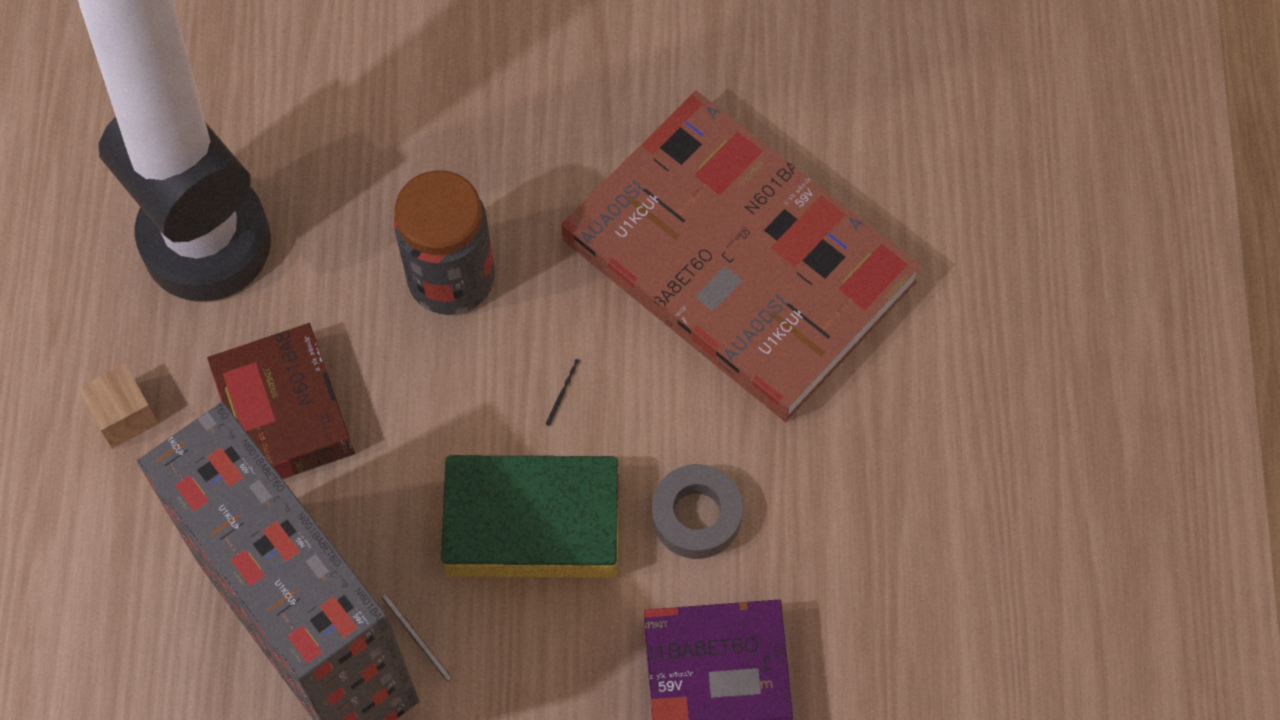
How far back from the lens is the box at (284, 400)? Tell me briefly. Depth: 1.57 m.
Could you work out the distance between the surface at (292, 411) and the sponge at (530, 516)? Answer in a sentence. They're about 0.18 m apart.
Please report the distance between the lens and the cube at (118, 406). Tell me briefly. Somewhere near 1.57 m.
Tell me the distance from the camera to the surface at (760, 290). Tell me briefly. Roughly 1.61 m.
Range to the surface at (230, 497)? Answer in a sentence. It's 1.37 m away.
